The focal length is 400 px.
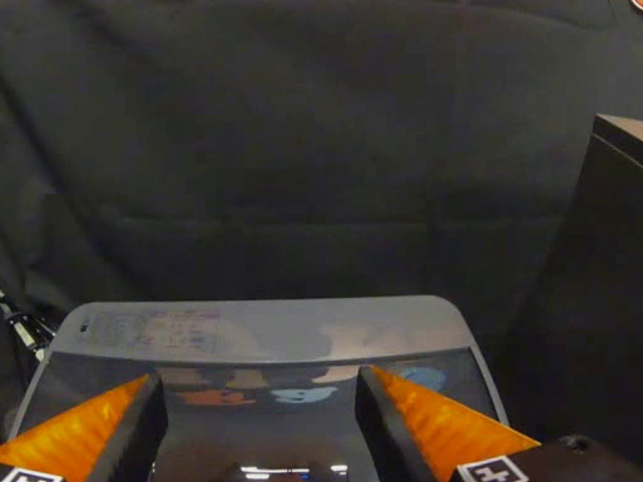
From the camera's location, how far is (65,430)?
9.1 centimetres

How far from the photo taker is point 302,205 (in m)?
0.59

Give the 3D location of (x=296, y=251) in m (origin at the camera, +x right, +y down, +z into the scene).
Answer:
(-0.039, 0.018, 0.643)

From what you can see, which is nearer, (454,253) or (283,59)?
(283,59)

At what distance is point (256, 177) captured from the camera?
1.828 feet

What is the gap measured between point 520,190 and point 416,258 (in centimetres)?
21.9

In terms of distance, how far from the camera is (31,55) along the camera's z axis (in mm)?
408

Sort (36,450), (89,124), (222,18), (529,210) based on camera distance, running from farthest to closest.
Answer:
(529,210) > (89,124) > (222,18) > (36,450)

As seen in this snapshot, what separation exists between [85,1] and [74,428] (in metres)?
0.56

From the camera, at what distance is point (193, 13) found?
0.40 meters

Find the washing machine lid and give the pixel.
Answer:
(246, 455)

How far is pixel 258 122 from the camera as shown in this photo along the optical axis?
0.51m

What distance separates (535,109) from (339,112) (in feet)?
1.01

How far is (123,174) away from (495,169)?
0.57 m

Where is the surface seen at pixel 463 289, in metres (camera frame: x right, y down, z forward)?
(0.269, 0.108, 0.726)

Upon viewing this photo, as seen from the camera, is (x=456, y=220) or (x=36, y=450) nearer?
(x=36, y=450)

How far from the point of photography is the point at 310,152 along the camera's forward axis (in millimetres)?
537

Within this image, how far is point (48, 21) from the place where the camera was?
1.246 ft
